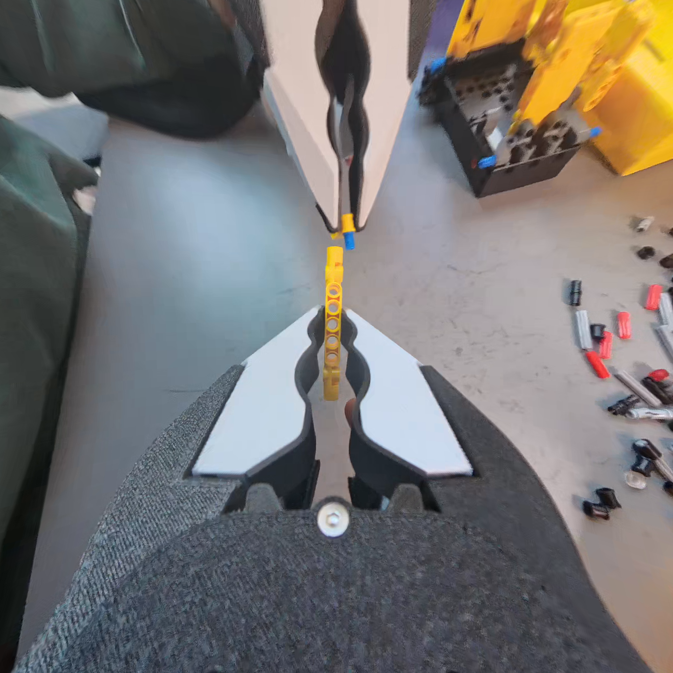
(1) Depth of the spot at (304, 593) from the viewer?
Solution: Roughly 4.3 cm.
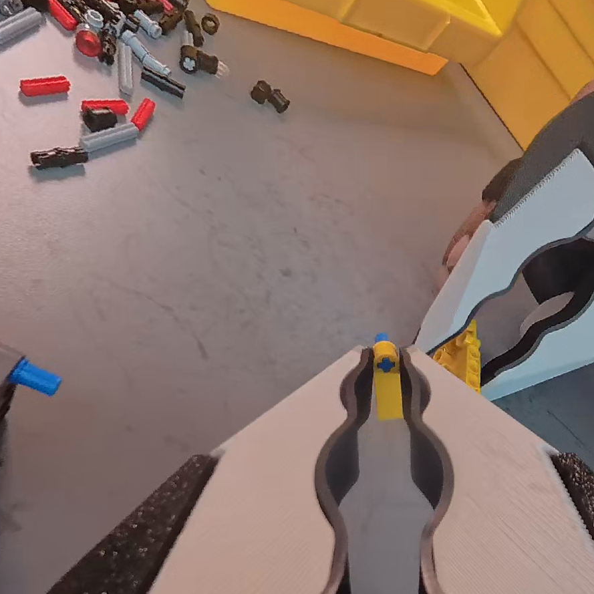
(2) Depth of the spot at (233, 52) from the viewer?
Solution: Roughly 29.3 cm.
